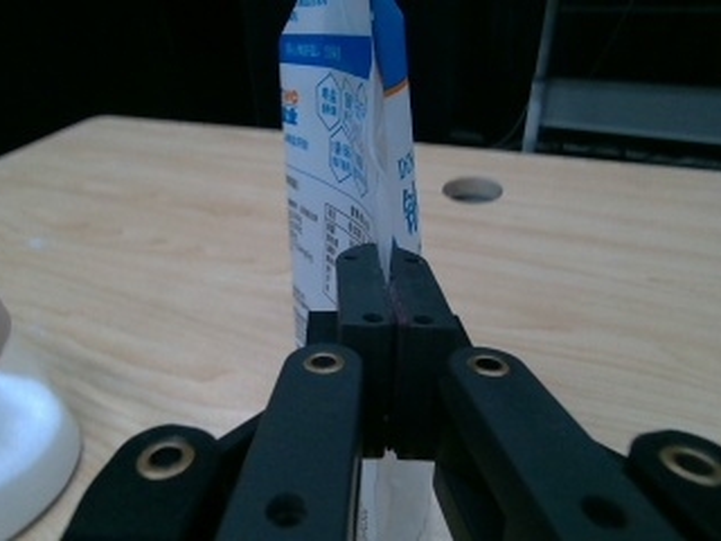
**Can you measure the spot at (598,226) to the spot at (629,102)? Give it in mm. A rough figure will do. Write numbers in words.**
One thousand two hundred eighty-seven millimetres.

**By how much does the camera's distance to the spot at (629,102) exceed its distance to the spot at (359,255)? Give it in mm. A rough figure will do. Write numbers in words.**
One thousand two hundred ninety-nine millimetres.

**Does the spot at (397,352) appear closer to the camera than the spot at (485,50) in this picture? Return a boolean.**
True

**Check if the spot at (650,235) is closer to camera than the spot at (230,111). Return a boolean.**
True

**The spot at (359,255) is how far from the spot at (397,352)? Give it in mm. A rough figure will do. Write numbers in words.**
Thirty-eight millimetres.

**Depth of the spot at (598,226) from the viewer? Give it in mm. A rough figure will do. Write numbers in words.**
Three hundred fifty-eight millimetres.

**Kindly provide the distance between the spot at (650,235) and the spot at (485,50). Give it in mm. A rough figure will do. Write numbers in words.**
One thousand four hundred fifty-seven millimetres.

